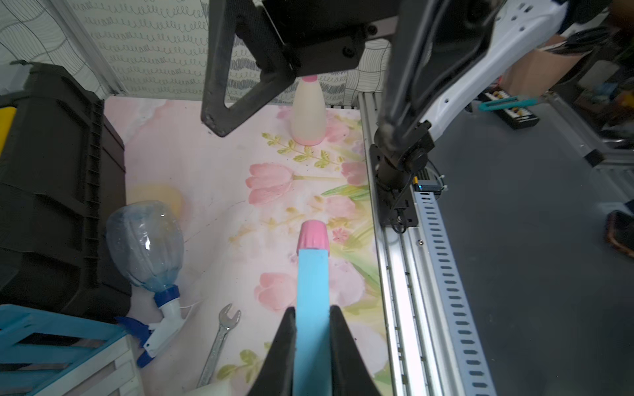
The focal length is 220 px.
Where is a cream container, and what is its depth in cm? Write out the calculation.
Pixel: (307, 113)
Edges: (291, 111), (326, 110)
Apparent span = √((326 − 291)² + (111 − 110)²) = 35 px
Actual span ≈ 7.8 cm
Distance = focal length × actual span / apparent span = 220 × 7.8 / 35 = 49.0 cm
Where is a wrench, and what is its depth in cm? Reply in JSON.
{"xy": [220, 339], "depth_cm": 31.2}
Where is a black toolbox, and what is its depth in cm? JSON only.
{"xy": [58, 191], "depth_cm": 26.5}
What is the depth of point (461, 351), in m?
0.312
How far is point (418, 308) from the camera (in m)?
0.342
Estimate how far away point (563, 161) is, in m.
0.513
